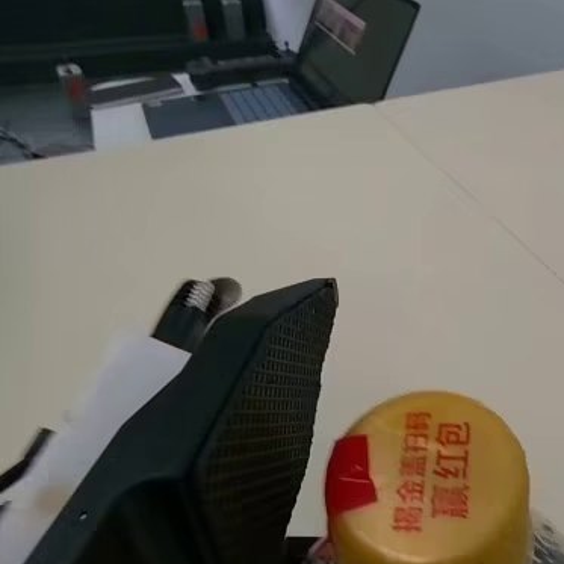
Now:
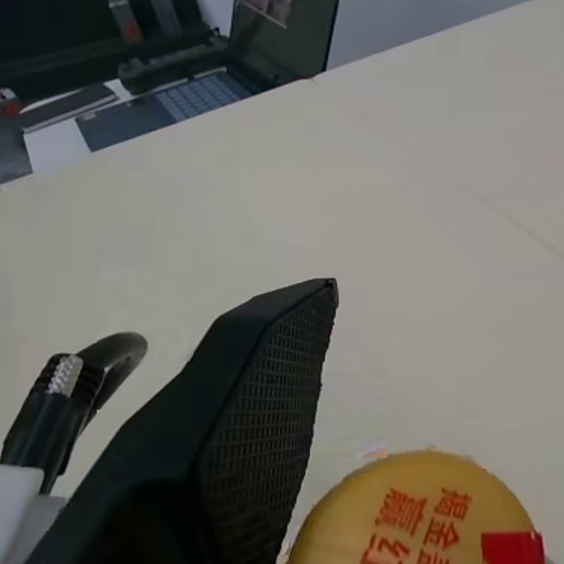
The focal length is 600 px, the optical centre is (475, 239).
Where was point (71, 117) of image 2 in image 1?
[138, 101]
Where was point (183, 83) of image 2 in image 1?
[246, 88]
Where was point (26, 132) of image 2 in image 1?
[94, 109]
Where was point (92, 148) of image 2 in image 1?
[154, 135]
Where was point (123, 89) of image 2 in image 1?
[189, 84]
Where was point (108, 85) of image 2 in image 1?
[176, 77]
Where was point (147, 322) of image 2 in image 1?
hidden
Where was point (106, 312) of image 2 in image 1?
[162, 286]
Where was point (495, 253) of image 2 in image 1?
[526, 294]
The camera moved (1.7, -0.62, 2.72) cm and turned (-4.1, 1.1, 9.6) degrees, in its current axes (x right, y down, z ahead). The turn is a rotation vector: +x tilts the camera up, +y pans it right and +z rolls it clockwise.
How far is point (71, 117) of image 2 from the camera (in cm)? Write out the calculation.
Same point in image 1: (138, 101)
Lens distortion: small
With the camera's turn undone = (138, 101) rotated by (4.1, -1.1, -9.6) degrees = (95, 115)
Parallax in x = 95 - 71 = 24 px
Pixels from centre = 95 - 475 = -380 px
Depth = (focal length × move right - pixels from centre × move ahead) / parallax = (600 × 1.7 - (-380) × 2.72) / 24 = (1020 - (-1033.6)) / 24 = 2053.6 / 24 = 85.6 cm
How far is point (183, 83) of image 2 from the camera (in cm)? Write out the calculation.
Same point in image 1: (246, 88)
Lens distortion: small
With the camera's turn undone = (246, 88) rotated by (4.1, -1.1, -9.6) degrees = (202, 83)
Parallax in x = 202 - 183 = 19 px
Pixels from centre = 202 - 475 = -273 px
Depth = (focal length × move right - pixels from centre × move ahead) / parallax = (600 × 1.7 - (-273) × 2.72) / 19 = (1020 - (-742.56)) / 19 = 1762.56 / 19 = 92.8 cm
